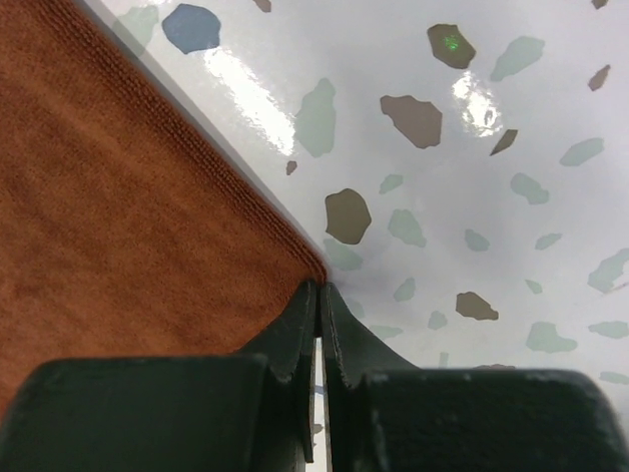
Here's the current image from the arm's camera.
camera-to-towel at x=115, y=217 distance (inches): 5.5
the spot at x=99, y=284 depth (inches): 6.2
the spot at x=88, y=120 depth (from camera) (inches): 4.8
measured depth of the spot at x=407, y=135 (inches): 4.5
depth to the spot at x=413, y=156 (inches): 4.7
